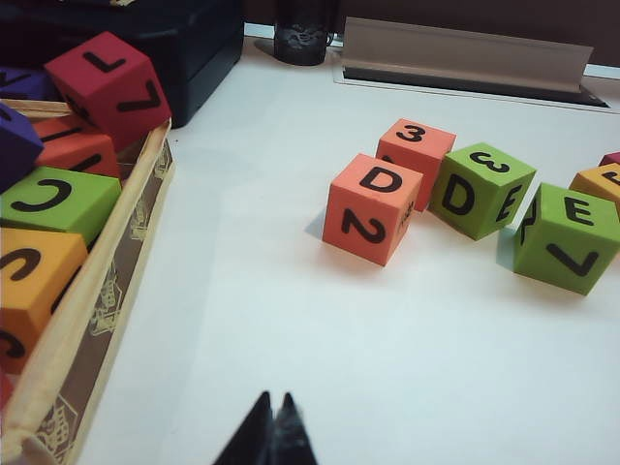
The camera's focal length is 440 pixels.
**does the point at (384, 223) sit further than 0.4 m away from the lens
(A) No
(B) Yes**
A

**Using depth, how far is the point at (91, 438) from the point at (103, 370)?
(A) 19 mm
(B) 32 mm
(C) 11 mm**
B

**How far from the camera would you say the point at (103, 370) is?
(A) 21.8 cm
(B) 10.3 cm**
A

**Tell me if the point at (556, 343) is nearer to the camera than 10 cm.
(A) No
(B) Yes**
A

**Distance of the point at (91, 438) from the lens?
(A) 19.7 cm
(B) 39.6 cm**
A

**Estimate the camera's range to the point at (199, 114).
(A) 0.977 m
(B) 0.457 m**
B

